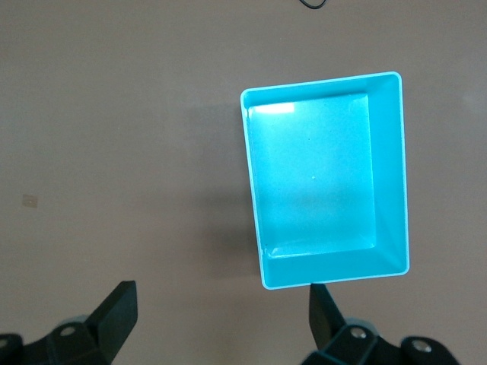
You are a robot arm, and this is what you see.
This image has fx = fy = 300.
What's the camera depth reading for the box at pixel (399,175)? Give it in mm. About 463 millimetres.
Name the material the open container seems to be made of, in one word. Plastic
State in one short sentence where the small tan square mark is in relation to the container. The small tan square mark is on the surface to the left of the blue bin.
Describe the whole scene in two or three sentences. A bright blue, empty rectangular bin sits on a plain greyish-brown surface, seen from above. Two black gripper fingers reach in from the bottom edge, and a small piece of a dark, curved cord-like object shows at the top. A faint tan square mark is on the surface at the left.
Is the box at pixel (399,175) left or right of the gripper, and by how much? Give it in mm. Right: 258 millimetres.
